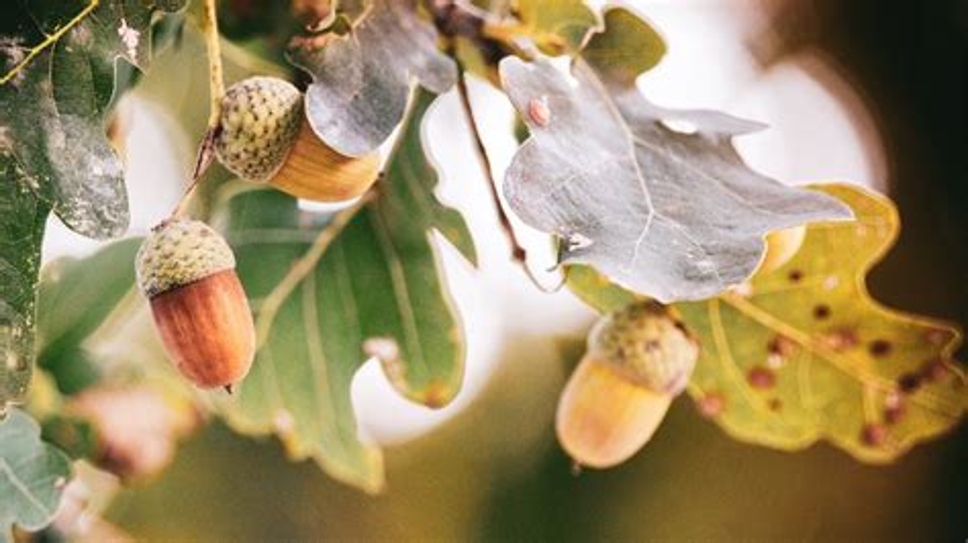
Next: overall length of the thin twig at (495, 186).
A. 2.5 centimeters
B. 4.0 centimeters
B

Based on this photo, what's the distance between the thin twig at (495, 186) and the green oak leaf at (350, 311)?
A. 8.5 centimeters
B. 15.6 centimeters
C. 28.3 centimeters
A

Tell me which of the thin twig at (495, 186) and the green oak leaf at (350, 311) is more distant from the lens.
A. the green oak leaf
B. the thin twig
A

